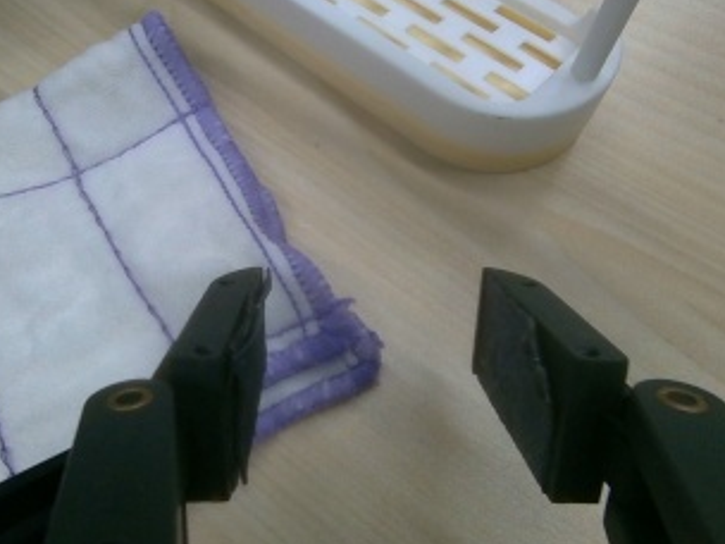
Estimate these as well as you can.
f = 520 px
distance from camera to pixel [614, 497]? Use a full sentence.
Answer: Pixel [614, 497] lies at roughly 72 mm from the camera.
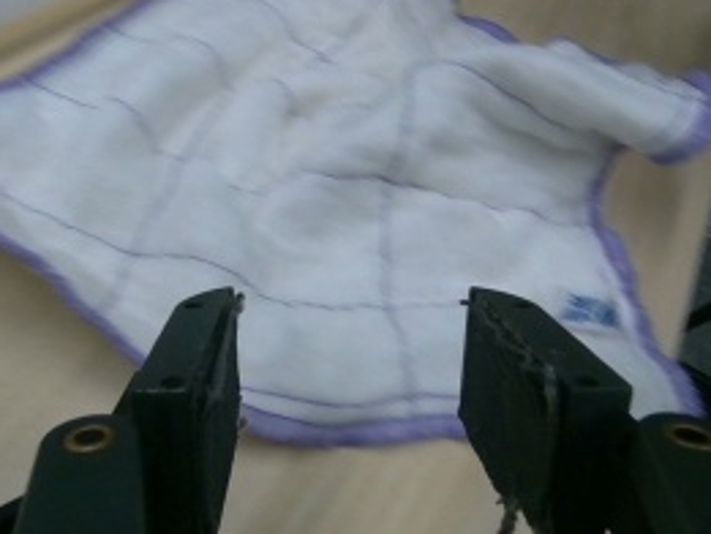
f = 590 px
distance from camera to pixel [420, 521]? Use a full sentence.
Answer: Pixel [420, 521] lies at roughly 151 mm from the camera.
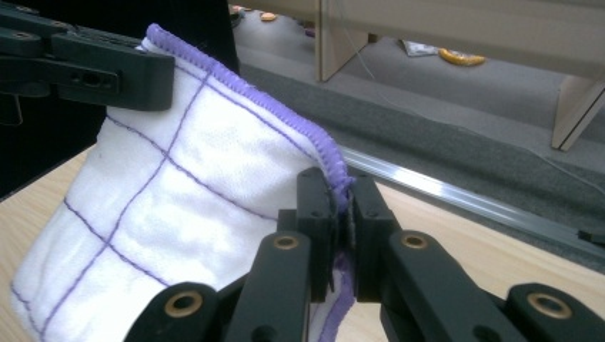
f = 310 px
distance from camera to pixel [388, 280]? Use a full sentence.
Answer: Pixel [388, 280] lies at roughly 72 mm from the camera.
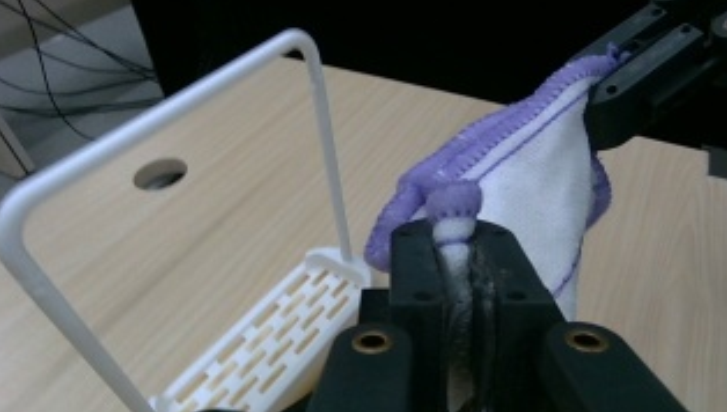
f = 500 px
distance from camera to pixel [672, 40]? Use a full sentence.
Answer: Pixel [672, 40] lies at roughly 139 mm from the camera.
